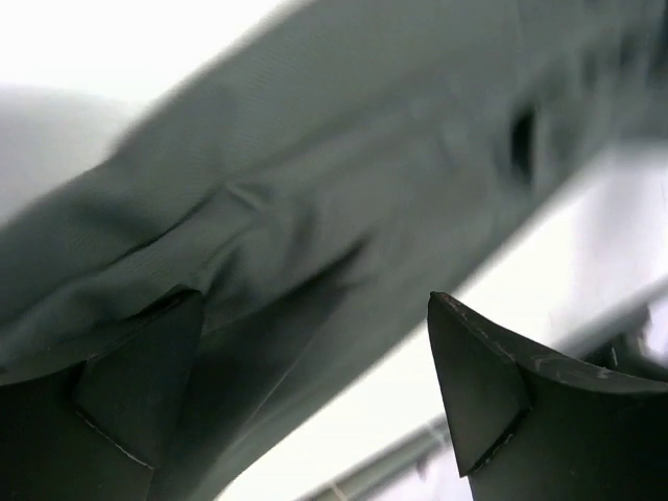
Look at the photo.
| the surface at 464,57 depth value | 18.0 cm |
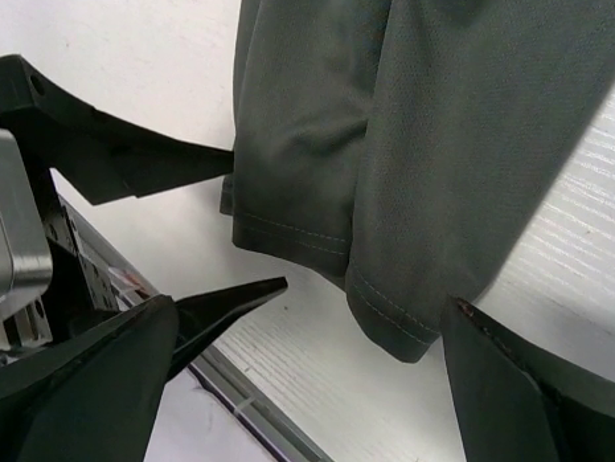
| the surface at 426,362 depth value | 23.5 cm |
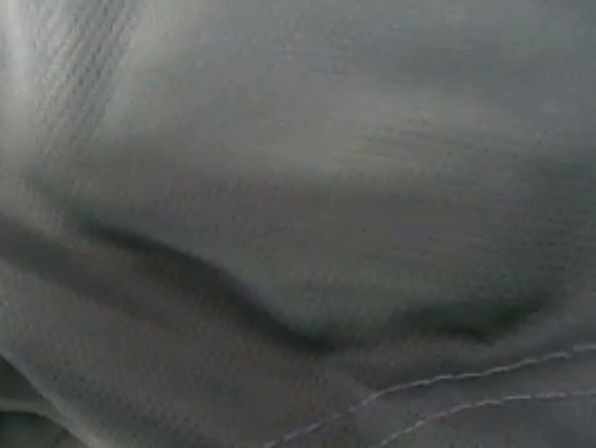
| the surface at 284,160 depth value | 11.5 cm |
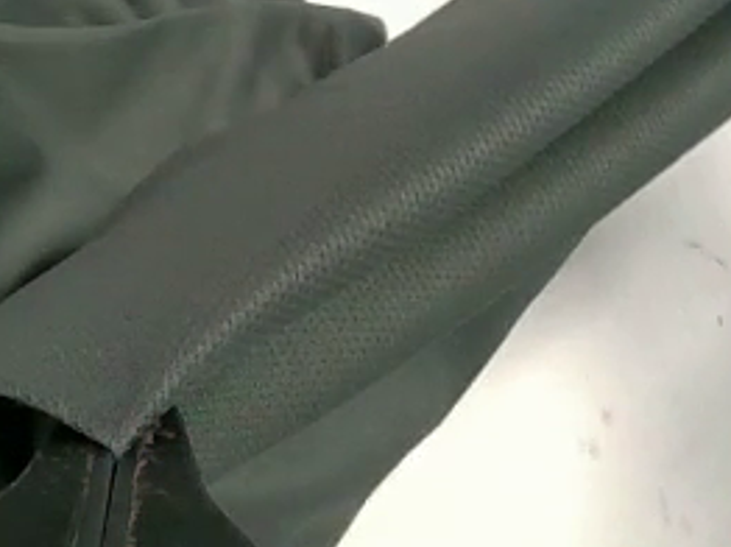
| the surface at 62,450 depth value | 11.6 cm |
